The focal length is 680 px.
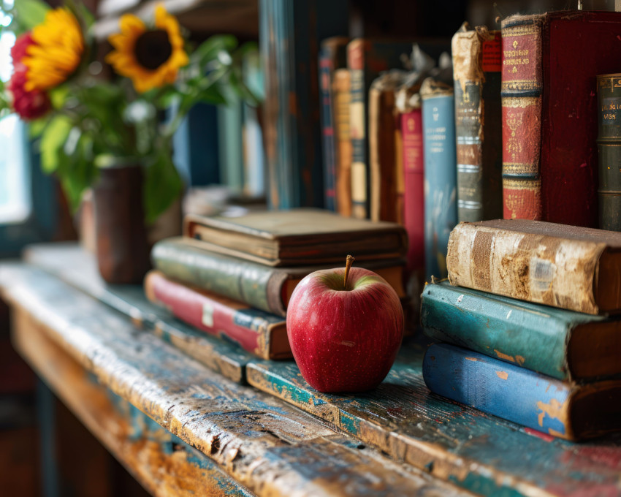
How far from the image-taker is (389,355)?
58cm

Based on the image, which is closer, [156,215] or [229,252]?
[229,252]

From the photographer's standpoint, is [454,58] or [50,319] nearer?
[454,58]

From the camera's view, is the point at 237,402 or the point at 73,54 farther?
the point at 73,54

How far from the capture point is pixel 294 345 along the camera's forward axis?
58 cm

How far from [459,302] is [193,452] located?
0.31 meters

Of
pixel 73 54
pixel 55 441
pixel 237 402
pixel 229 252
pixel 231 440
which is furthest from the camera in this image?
pixel 55 441

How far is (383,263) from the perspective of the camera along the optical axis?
2.44ft

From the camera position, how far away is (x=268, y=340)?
0.69 metres

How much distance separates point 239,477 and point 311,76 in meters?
0.64

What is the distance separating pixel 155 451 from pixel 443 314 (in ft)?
1.31

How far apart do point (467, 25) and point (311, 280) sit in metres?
0.29

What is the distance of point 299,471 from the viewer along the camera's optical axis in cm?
47

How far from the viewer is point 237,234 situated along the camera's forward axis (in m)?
0.79

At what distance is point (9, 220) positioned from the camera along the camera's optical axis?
1.67 metres

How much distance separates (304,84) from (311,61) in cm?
3

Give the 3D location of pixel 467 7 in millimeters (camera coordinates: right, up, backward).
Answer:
(274, 419, -1181)

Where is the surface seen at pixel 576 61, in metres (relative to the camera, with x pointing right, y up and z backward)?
(0.23, 0.16, -0.60)

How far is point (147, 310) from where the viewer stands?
972 millimetres

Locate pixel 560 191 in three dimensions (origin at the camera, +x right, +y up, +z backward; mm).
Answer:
(227, 52, -616)

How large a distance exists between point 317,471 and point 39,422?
1423 mm

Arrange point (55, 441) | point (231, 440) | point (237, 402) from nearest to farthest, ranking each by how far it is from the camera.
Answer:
1. point (231, 440)
2. point (237, 402)
3. point (55, 441)

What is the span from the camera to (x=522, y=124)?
615mm
